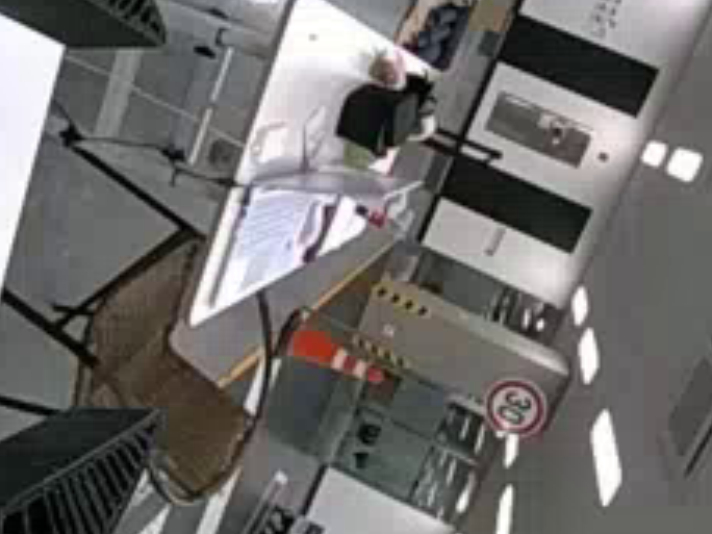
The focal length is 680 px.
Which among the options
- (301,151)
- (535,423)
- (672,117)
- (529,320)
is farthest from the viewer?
(529,320)

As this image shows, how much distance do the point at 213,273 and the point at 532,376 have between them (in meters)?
7.171

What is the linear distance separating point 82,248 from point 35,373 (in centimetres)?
47.4

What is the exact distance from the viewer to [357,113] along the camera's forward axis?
1487mm

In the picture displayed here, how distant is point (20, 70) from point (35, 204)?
1497 millimetres

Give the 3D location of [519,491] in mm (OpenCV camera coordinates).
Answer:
(1865, 2537, 7662)

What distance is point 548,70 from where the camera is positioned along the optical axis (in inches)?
328.59

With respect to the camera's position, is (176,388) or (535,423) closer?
(176,388)

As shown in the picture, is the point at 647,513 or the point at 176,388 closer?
the point at 176,388

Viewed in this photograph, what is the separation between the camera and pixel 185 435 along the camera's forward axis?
5.942ft

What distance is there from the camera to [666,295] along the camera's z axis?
5.461 metres

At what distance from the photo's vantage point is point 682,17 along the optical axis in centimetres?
795.9

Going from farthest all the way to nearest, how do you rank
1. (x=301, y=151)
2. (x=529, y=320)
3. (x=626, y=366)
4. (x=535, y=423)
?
(x=529, y=320) > (x=626, y=366) > (x=535, y=423) > (x=301, y=151)

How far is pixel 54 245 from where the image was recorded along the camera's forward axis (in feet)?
6.615

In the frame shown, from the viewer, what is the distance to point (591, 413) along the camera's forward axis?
6166mm

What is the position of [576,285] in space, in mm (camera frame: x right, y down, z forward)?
(2915, 244, 8763)

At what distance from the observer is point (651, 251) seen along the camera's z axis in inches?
253.85

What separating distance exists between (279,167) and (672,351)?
4361 millimetres

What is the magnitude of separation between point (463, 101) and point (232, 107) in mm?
6534

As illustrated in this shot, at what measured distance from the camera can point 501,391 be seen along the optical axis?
5.164 m

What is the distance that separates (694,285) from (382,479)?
5993 millimetres

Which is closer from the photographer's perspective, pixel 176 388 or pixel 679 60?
pixel 176 388

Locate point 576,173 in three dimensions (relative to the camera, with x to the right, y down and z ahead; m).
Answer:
(2.860, -1.218, 8.522)
